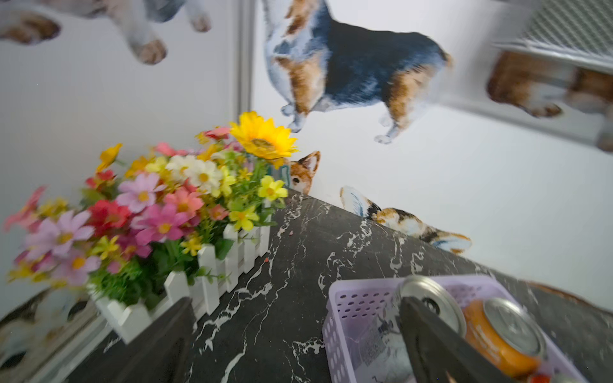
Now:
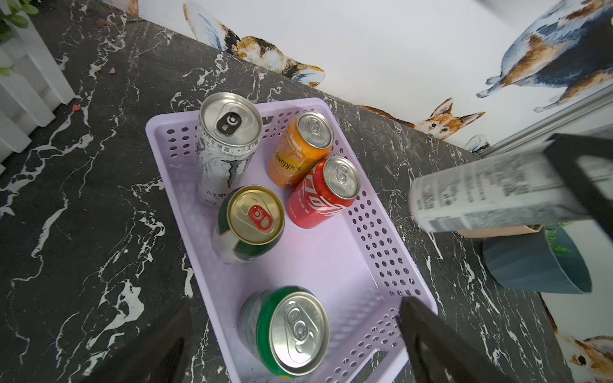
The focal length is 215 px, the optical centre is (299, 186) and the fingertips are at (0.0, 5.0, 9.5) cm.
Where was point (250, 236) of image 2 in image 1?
out of view
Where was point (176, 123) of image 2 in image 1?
[349, 290]
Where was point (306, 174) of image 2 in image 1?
out of view
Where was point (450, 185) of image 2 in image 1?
out of view
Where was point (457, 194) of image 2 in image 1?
out of view
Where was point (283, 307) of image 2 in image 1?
out of view
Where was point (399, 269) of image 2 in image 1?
out of view
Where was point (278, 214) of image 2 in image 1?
out of view
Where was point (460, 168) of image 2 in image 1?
out of view
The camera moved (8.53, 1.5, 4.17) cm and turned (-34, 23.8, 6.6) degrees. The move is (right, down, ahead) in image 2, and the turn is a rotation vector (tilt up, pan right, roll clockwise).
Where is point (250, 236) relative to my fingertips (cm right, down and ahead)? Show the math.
In image 1: out of view, so can't triangulate
Estimated depth ≈ 19.2 cm
Right of the camera ≈ -4.4 cm
Down from the camera ≈ 4.1 cm
From the fingertips = (right, down, depth) - fingertips = (-4.4, 4.1, 19.2) - (0.0, 5.0, 9.5) = (-4.4, -0.9, 9.7) cm
Would closing now pinch that exact spot? no
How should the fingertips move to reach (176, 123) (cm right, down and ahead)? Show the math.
In image 1: (349, 290)
Lens distortion: small
Corrected for the turn = (349, 290) rotated by (34, -23.8, -6.6) degrees = (259, 153)
Disparity in x = 259 - 176 = 83 px
Pixels from centre = 259 - 299 = -40 px
Depth = (focal length · move right - pixels from centre · move ahead) / disparity = (215 · 8.53 - (-40) · 4.17) / 83 = (1833.95 - (-166.8)) / 83 = 2000.75 / 83 = 24.1 cm
Right of the camera ≈ -13.9 cm
Down from the camera ≈ -6.6 cm
From the fingertips = (right, down, depth) - fingertips = (-13.9, -6.6, 24.1) - (0.0, 5.0, 9.5) = (-13.9, -11.6, 14.6) cm
Would closing now pinch that exact spot? no
